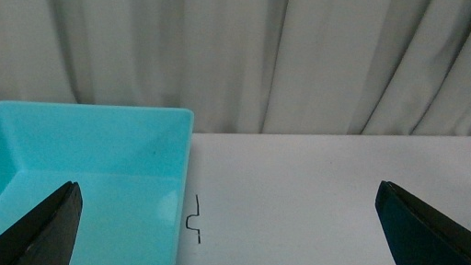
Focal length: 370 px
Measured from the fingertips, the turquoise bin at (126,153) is 0.37 m away.
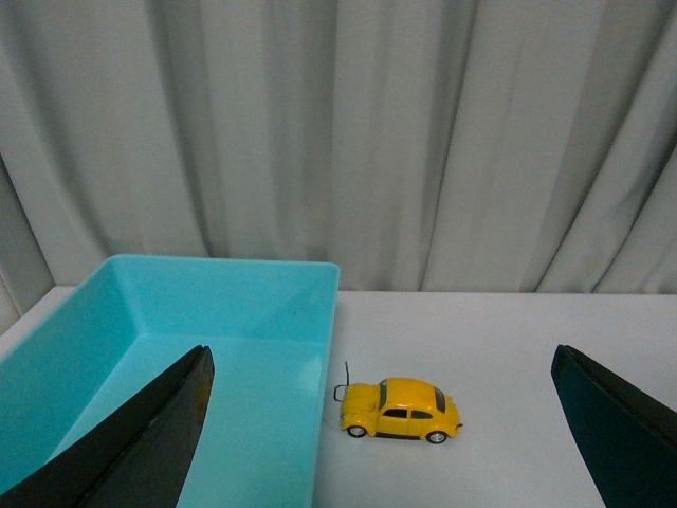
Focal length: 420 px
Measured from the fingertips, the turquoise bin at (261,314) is 0.38 m away.
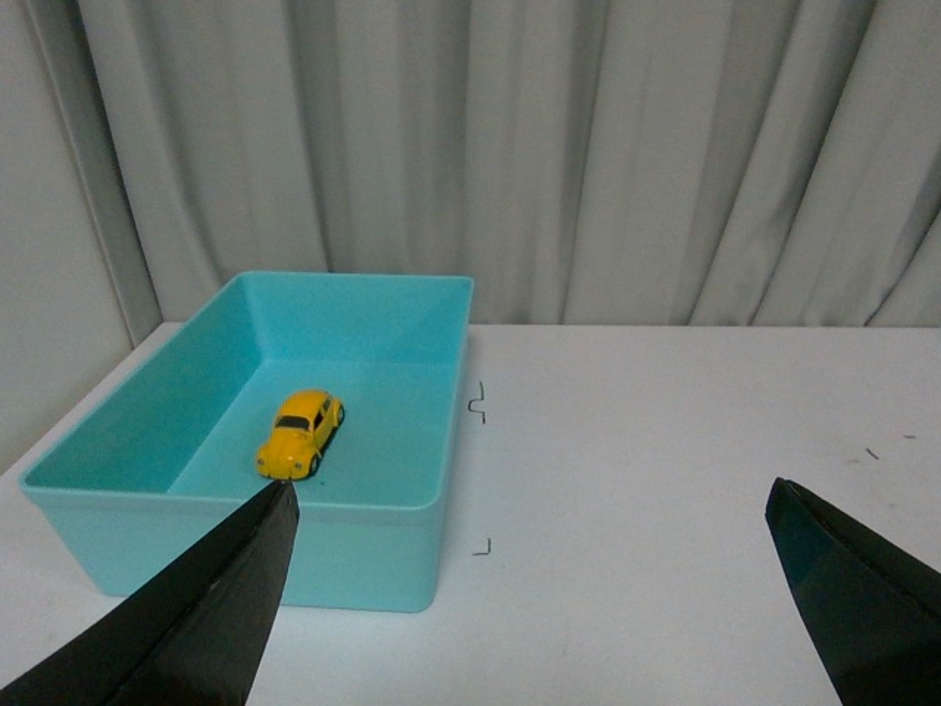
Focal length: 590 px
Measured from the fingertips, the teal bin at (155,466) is 0.42 m away.
